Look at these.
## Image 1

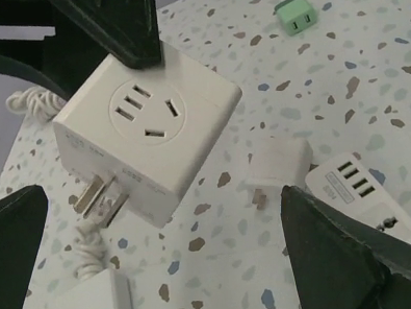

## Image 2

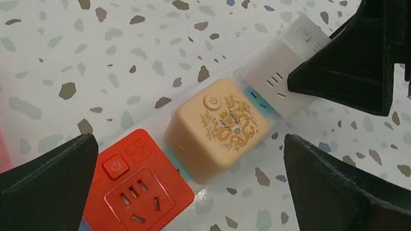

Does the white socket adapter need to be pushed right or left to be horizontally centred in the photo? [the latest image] left
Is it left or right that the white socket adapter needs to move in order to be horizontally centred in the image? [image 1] right
